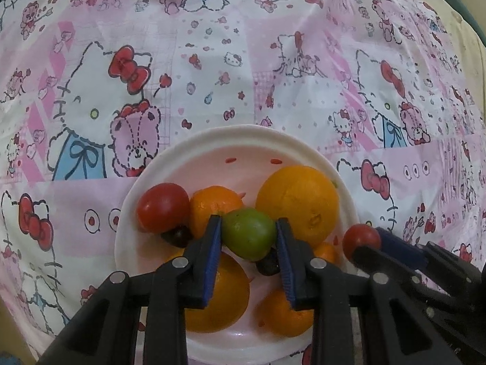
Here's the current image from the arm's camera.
(1) Suppose the pink Hello Kitty cloth at (x=108, y=56) and a cup placed at the exact middle of the image trade positions. Which way does the cup travel, left or right?
Solution: left
(2) To tow the red tomato at (x=163, y=207) farther from the green fruit at (x=249, y=233), which way should the robot drag it, right or left?
Solution: left
(3) If a robot asked for the item further left, in the camera's view, chose wrongly, which did it take, the red tomato at (x=163, y=207) or the green fruit at (x=249, y=233)?
Solution: the green fruit
